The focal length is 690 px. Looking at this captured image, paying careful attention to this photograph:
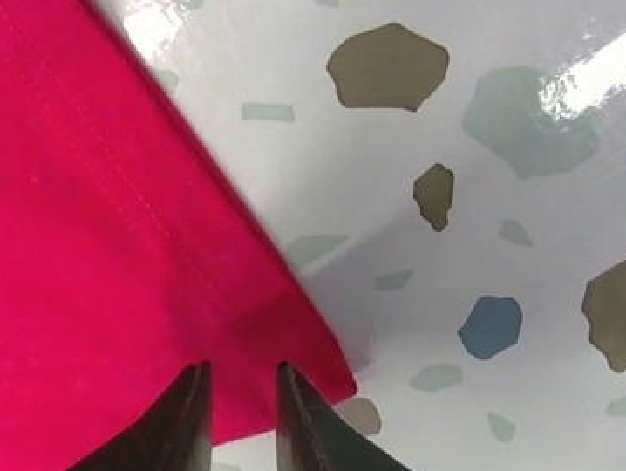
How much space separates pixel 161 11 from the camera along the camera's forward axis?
133mm

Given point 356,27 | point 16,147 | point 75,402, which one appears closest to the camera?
point 356,27

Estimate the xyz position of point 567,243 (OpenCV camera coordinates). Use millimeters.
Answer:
(48, 2, 137)

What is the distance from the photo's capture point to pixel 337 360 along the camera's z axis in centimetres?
15.6

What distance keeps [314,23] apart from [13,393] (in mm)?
128

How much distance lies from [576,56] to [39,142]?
0.351 ft

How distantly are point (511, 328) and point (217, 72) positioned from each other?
80 mm

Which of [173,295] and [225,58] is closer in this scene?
[225,58]

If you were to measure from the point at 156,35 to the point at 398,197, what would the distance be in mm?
57

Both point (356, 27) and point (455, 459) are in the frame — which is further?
point (455, 459)

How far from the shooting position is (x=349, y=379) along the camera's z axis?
157mm

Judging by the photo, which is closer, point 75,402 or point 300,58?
point 300,58

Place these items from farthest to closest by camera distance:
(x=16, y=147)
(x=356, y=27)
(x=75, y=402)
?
(x=75, y=402) → (x=16, y=147) → (x=356, y=27)

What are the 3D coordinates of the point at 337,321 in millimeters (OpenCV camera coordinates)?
(5, 19, 153)

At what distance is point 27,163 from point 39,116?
0.47 inches

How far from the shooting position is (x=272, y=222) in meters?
0.147

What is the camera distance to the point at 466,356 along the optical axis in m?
0.151

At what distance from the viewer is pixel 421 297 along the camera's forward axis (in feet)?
0.483

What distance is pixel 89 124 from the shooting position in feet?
0.469

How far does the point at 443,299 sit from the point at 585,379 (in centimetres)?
3.4

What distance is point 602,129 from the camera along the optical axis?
127mm

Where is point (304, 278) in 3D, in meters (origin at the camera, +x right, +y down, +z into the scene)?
(-0.002, 0.009, 0.150)

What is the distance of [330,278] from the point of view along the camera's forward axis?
0.490ft
